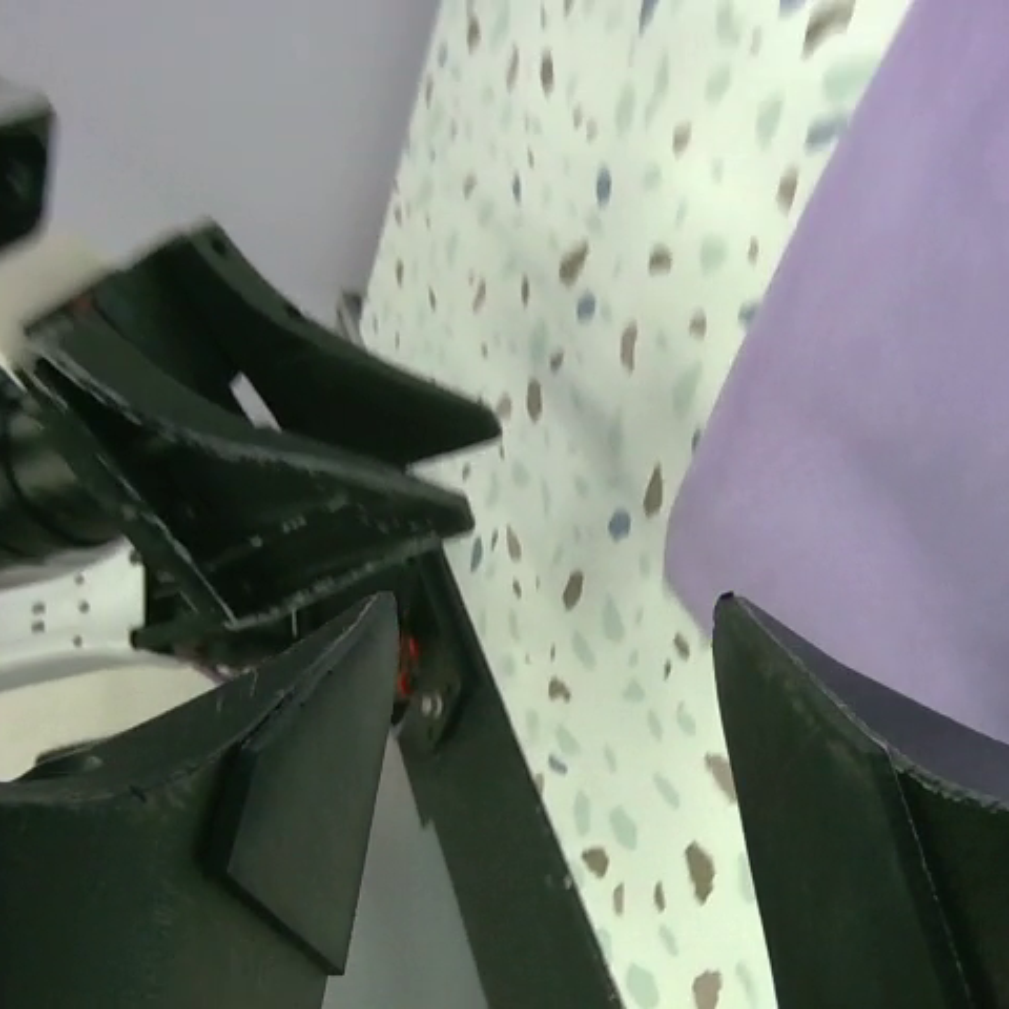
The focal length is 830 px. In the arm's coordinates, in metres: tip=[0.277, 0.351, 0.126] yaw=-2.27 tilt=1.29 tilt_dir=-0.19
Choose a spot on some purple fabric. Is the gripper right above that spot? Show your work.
Purple fabric: pixel (953, 474)
Going straight down, the gripper lands at: (897, 617)
Gap right in the image ~ 0.018 m
Gap up in the image ~ 0.032 m
Image right, in the arm's axes = (cos(yaw), sin(yaw)) = (cos(-2.27), sin(-2.27)) = (-0.644, -0.765)
Image up, in the arm's axes = (-sin(yaw), cos(yaw)) = (0.765, -0.644)
Move = gap right * image right + gap up * image up = 0.018 * (-0.644, -0.765) + 0.032 * (0.765, -0.644) = (0.013, -0.034) m
Target = tip + move = (0.277, 0.351) + (0.013, -0.034) = (0.290, 0.317) m
Length of the move = sqrt(0.013**2 + (-0.034)**2) = 0.036 m
Lined up (within 0.02 m)? 0.036 >= 0.02, so no
